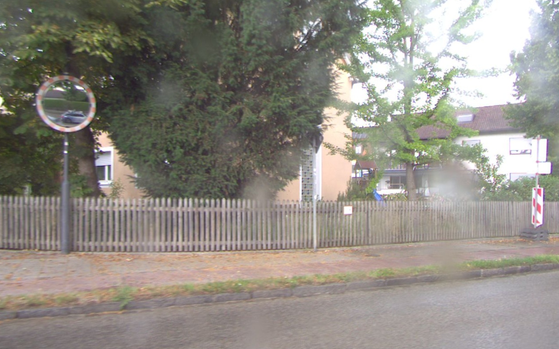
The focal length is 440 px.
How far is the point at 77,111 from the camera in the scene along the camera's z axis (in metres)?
7.81

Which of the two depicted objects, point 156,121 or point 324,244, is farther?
point 324,244

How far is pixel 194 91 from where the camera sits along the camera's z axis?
805cm

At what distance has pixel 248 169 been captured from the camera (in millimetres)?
9311

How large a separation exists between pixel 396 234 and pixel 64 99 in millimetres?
7789

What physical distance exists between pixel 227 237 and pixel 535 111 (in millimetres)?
18419

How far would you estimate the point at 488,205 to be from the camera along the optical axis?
500 inches

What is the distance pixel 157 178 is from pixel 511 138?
36.4m

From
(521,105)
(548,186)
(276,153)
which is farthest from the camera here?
(521,105)

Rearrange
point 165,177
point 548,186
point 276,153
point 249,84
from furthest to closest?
point 548,186 → point 249,84 → point 276,153 → point 165,177

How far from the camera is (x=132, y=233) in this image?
9.80 m

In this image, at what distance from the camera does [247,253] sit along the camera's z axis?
8459 mm

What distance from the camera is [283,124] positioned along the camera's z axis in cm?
867

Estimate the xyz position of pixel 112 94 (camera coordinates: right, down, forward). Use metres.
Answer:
(-3.14, -1.43, 8.09)

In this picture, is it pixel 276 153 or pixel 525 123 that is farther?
pixel 525 123

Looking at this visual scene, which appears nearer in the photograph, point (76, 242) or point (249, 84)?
point (76, 242)

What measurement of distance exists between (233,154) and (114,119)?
2341 mm

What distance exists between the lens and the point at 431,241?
1114 cm

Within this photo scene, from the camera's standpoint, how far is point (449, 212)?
11781 millimetres

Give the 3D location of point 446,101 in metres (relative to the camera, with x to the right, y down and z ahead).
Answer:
(3.66, -1.54, 9.79)

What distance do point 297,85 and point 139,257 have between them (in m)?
4.34

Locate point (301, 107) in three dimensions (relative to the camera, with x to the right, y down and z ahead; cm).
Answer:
(44, -130, 882)

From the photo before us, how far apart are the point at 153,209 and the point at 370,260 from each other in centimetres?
418
